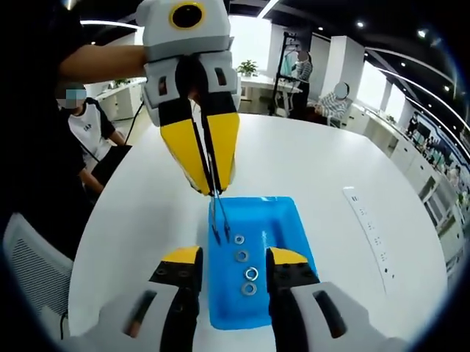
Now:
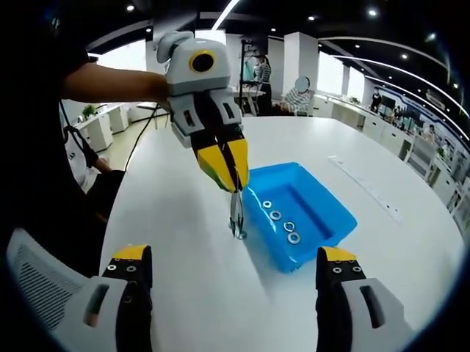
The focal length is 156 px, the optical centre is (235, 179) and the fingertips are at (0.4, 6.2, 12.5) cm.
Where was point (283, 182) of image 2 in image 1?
[270, 216]
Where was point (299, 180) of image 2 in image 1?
[287, 219]
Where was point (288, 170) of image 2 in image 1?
[279, 205]
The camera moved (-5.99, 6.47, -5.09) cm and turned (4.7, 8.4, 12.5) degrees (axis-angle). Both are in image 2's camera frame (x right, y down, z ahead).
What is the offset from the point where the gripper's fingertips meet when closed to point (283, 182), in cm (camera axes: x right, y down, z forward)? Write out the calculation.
Match in image 1: (270, 216)
Lens distortion: small
With the camera's turn undone = (270, 216) rotated by (-4.7, -8.4, -12.5) degrees = (256, 223)
Disparity in y = 223 - 182 = 41 px
Pixels from centre = 223 - 179 = 44 px
Depth = (focal length * move down - pixels from centre * move ahead) / disparity = (156 * 6.47 - 44 * (-5.09)) / 41 = (1009.32 - (-223.96)) / 41 = 1233.28 / 41 = 30.1 cm
Right of the camera ≈ 9.6 cm
Down from the camera ≈ 0.5 cm
Offset = (right, down, depth) - fingertips = (9.6, 0.5, 30.1) - (0.4, 6.2, 12.5) = (9.2, -5.7, 17.6) cm
Is that point where the fingertips would close? no
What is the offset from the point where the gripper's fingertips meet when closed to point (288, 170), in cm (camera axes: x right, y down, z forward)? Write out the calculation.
Match in image 1: (279, 205)
Lens distortion: small
With the camera's turn undone = (279, 205) rotated by (-4.7, -8.4, -12.5) degrees = (262, 210)
Disparity in y = 210 - 170 = 40 px
Pixels from centre = 210 - 179 = 31 px
Depth = (focal length * move down - pixels from centre * move ahead) / disparity = (156 * 6.47 - 31 * (-5.09)) / 40 = (1009.32 - (-157.79)) / 40 = 1167.11 / 40 = 29.2 cm
Right of the camera ≈ 10.3 cm
Down from the camera ≈ -1.8 cm
Offset = (right, down, depth) - fingertips = (10.3, -1.8, 29.2) - (0.4, 6.2, 12.5) = (9.9, -8.0, 16.7) cm
Is that point where the fingertips would close? no
